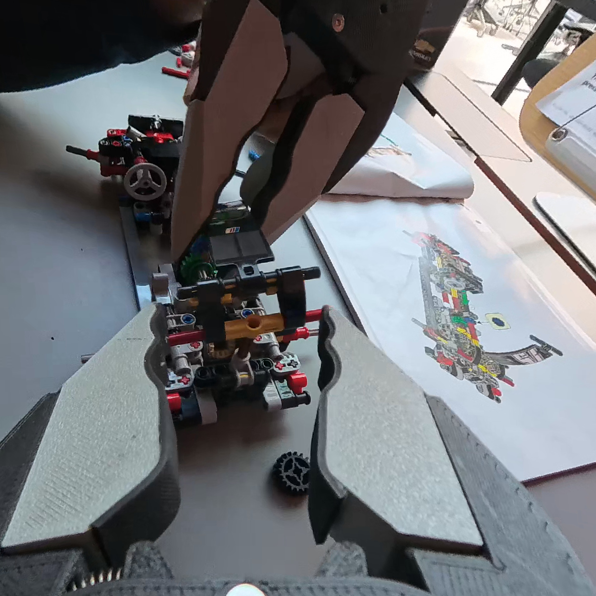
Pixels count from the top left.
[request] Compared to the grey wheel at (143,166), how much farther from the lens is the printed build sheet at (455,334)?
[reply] 0.040 metres
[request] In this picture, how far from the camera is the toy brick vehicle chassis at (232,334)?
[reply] 0.149 metres
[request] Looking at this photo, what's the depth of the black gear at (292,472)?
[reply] 0.173 metres
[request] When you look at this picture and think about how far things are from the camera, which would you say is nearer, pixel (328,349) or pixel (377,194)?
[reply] pixel (328,349)
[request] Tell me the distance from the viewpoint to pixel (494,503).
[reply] 0.069 metres
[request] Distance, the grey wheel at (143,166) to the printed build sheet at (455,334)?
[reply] 0.238 metres
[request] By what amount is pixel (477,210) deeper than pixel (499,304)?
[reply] 0.104 metres
